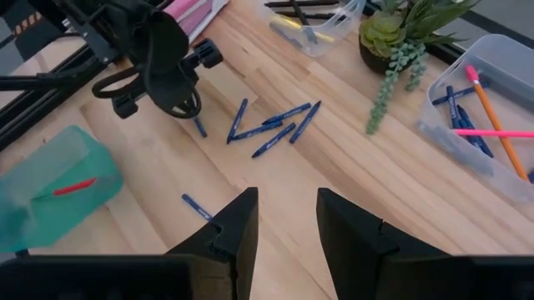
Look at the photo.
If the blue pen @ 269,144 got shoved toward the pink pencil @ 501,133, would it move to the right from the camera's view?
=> yes
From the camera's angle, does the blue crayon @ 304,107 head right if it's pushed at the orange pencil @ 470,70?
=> yes
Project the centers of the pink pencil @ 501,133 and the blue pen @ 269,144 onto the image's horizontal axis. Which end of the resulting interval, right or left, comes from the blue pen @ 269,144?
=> left
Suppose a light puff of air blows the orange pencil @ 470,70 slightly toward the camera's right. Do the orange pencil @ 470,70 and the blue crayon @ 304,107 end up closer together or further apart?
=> further apart
